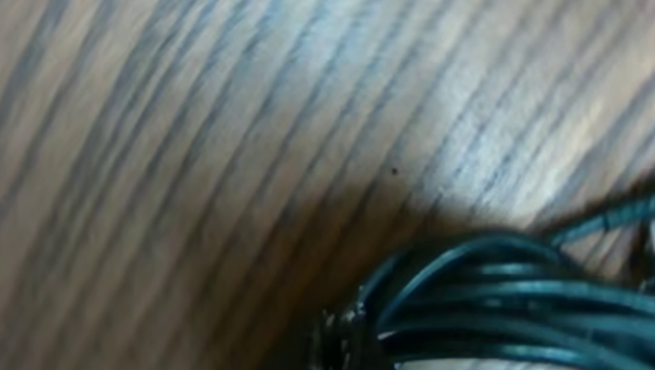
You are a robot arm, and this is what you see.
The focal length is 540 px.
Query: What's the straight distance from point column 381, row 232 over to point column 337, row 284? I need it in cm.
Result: 1.6 cm
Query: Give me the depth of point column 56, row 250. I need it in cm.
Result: 12.2 cm
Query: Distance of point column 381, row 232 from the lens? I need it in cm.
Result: 12.2 cm
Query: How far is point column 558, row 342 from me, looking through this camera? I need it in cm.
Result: 11.2 cm
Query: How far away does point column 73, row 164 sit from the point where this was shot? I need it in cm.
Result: 12.0 cm
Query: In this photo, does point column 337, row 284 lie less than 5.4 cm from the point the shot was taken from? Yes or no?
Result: no
